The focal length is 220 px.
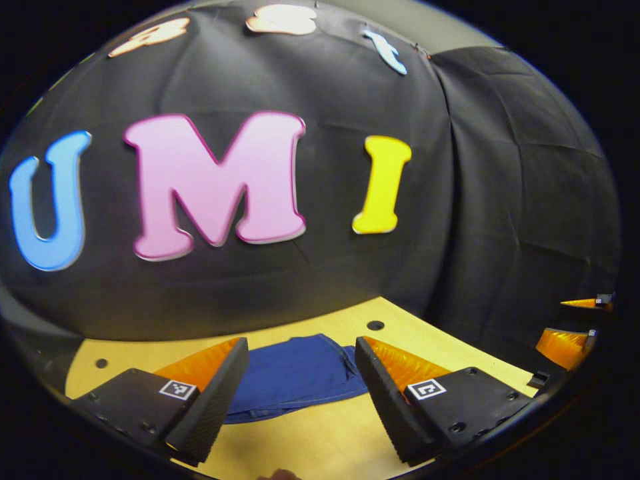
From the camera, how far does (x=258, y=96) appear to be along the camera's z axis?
1.188ft

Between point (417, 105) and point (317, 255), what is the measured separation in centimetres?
68.4

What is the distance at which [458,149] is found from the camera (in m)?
0.616

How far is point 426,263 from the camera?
690 millimetres

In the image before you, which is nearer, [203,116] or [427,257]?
[203,116]

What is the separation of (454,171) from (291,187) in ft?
2.075

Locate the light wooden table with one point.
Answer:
(309, 440)

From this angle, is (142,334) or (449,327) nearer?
(142,334)

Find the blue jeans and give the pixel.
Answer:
(293,375)

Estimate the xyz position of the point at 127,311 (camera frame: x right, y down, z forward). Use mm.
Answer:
(-457, 196, 326)

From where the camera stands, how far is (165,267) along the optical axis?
0.342 metres

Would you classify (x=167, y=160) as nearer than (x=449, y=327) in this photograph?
Yes

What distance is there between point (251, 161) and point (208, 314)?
41.3 centimetres

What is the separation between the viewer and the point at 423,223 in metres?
0.648

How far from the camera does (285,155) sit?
414 millimetres

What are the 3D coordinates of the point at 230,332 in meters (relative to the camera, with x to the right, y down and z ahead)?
(-0.239, 0.285, 0.491)

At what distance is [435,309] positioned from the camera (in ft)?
2.395

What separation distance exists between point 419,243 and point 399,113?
48.3cm

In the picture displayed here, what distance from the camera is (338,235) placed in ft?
1.698
